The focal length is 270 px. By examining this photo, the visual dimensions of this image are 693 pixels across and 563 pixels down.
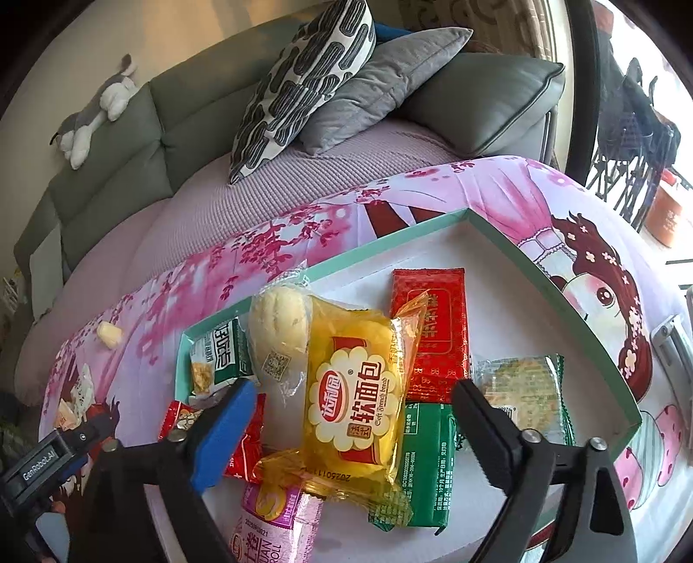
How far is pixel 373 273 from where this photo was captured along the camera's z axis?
23.0 cm

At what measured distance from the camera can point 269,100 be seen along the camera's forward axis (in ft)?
1.110

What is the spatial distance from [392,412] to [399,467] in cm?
3.8

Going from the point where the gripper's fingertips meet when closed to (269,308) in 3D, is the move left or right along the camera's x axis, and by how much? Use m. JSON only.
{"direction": "left", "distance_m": 0.055}

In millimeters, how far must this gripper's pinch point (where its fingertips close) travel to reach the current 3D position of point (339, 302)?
99

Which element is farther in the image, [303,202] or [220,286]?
[303,202]

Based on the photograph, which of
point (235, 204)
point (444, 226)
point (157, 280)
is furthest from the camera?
point (235, 204)

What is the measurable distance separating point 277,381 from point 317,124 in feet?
1.413

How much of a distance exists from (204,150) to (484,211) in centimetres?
87.9

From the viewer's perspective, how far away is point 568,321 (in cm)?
14.2

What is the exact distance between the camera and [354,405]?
0.345ft

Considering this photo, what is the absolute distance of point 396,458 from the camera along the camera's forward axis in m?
0.110

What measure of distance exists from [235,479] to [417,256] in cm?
23.5

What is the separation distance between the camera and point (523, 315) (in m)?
0.171

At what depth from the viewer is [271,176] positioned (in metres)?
0.403

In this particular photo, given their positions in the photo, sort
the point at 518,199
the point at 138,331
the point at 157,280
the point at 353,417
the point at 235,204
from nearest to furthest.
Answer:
the point at 353,417 < the point at 518,199 < the point at 138,331 < the point at 157,280 < the point at 235,204

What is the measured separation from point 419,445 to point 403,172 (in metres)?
0.362

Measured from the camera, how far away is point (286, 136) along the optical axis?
1.290 feet

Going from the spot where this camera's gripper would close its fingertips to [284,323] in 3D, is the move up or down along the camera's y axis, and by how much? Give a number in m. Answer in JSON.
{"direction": "up", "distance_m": 0.025}

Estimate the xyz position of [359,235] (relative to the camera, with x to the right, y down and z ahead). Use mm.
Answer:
(9, -71, 265)

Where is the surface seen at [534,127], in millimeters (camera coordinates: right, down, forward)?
(332, -324, 315)

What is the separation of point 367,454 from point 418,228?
0.182 metres

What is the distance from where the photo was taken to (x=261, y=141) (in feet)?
1.283

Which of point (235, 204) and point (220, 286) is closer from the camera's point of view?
point (220, 286)

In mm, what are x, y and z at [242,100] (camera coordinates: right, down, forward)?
(-361, -678, 632)

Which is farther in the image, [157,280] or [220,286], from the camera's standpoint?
[157,280]

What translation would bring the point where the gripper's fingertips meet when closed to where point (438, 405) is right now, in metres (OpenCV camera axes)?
(0.046, 0.017, 0.003)
